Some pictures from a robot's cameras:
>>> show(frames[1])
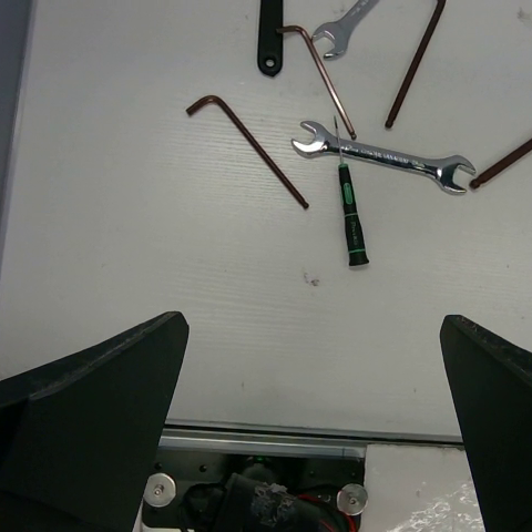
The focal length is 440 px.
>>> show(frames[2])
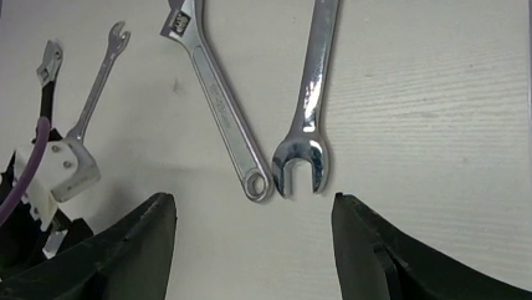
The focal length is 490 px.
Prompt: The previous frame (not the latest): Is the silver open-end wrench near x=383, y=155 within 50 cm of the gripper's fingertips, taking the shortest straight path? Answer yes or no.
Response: yes

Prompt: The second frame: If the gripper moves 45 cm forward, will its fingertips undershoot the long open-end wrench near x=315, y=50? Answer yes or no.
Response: no

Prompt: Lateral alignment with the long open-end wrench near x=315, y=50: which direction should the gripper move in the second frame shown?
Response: right

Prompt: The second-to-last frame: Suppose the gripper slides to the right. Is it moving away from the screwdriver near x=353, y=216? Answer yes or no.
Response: no

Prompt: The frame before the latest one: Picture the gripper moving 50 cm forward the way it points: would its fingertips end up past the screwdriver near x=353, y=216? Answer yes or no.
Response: yes

